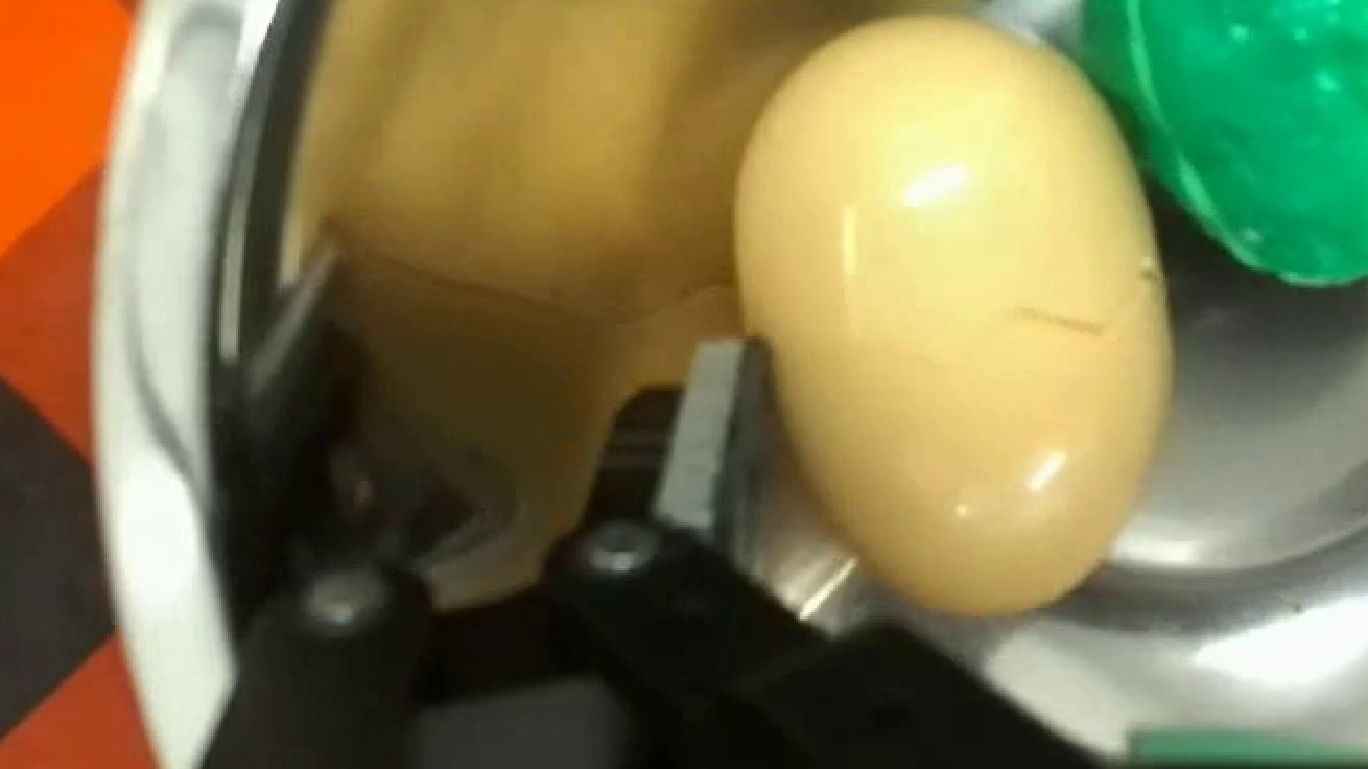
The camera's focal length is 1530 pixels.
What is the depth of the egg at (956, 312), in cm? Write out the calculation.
Real span ≈ 3.9 cm
Opposite edges: (774, 374), (1154, 247)
Apparent span = √((1154 - 774)² + (374 - 247)²) = 401 px
Depth = focal length · real span / apparent span = 1530 · 3.9 / 401 = 14.9 cm
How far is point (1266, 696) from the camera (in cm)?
18.6
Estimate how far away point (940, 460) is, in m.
0.140
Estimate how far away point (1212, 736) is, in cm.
18.2
